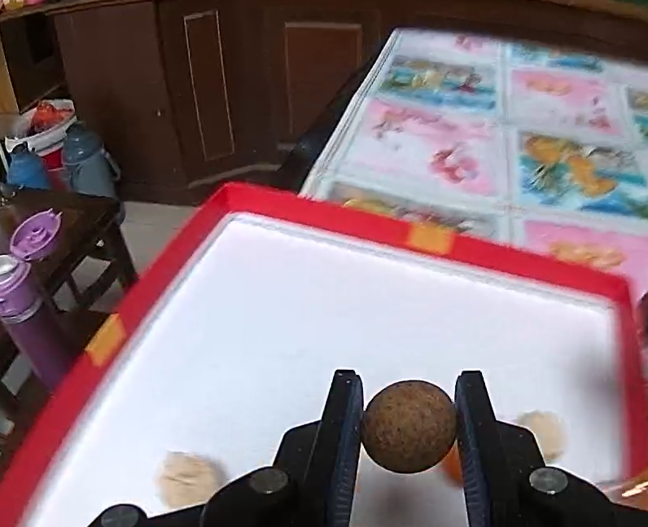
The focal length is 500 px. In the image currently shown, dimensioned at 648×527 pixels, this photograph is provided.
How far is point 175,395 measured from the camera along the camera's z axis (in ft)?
0.771

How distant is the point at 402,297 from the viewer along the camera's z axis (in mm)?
285

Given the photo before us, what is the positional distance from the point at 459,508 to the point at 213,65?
146.0cm

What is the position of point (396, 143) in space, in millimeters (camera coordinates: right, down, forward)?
(61, -103, 422)

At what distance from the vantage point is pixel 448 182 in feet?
1.260

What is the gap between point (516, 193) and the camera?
1.229ft

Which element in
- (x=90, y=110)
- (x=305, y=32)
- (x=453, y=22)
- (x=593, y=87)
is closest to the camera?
(x=593, y=87)

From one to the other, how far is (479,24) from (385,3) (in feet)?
0.852

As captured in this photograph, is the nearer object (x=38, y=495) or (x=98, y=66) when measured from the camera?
(x=38, y=495)

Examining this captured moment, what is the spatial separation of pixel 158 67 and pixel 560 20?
44.70 inches

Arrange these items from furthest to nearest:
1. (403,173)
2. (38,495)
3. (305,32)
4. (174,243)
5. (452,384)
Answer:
1. (305,32)
2. (403,173)
3. (174,243)
4. (452,384)
5. (38,495)

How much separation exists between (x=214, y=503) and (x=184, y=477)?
12.6cm

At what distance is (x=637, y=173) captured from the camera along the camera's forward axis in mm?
395

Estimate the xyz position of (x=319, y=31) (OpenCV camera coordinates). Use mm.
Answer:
(-31, -656, 1325)

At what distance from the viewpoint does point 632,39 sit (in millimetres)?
1070

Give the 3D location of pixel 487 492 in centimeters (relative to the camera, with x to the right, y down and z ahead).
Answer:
(2.6, 3.9, 7.5)

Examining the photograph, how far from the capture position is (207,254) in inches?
12.16

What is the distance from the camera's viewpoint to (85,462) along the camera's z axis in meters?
0.206

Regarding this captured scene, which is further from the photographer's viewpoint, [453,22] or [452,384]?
[453,22]

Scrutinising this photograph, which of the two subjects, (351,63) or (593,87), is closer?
(593,87)

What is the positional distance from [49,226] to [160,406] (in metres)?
0.342

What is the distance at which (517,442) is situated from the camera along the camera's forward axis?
0.287 feet

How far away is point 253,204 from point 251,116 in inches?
52.86
